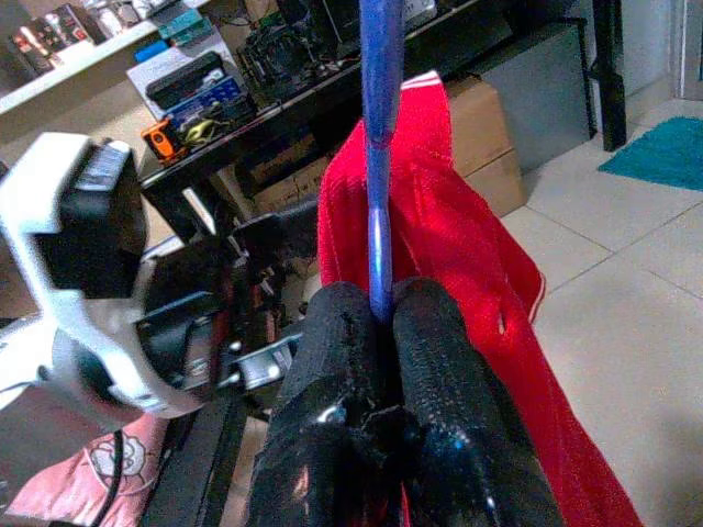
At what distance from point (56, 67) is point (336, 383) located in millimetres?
1853

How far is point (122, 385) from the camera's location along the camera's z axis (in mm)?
168

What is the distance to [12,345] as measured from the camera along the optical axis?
0.183 meters

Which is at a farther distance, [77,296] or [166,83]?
[166,83]

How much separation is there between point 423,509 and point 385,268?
0.042 m

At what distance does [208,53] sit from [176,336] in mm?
1389

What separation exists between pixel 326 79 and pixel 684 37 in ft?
3.759

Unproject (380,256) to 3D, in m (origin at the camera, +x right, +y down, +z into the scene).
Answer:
(0.005, -0.001, 0.087)

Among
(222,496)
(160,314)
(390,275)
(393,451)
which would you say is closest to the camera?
(393,451)

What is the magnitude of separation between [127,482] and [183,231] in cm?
62.0

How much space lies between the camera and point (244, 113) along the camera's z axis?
1.145 meters

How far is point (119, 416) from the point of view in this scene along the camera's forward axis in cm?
20.5

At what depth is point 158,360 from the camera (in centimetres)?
15.9

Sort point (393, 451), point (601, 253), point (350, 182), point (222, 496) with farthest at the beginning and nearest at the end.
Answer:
point (601, 253) > point (222, 496) > point (350, 182) > point (393, 451)

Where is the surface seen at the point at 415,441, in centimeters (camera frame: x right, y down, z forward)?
(0.8, 2.5, 6.0)

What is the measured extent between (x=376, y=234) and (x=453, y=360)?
3.2 cm

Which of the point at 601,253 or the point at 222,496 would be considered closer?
the point at 222,496

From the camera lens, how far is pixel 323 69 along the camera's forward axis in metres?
1.143

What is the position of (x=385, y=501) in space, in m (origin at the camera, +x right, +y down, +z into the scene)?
(0.004, 0.034, 0.062)

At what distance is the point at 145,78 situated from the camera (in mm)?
1389

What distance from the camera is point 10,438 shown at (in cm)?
19.0

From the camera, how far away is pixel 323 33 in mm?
1096

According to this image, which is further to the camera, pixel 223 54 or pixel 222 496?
pixel 223 54
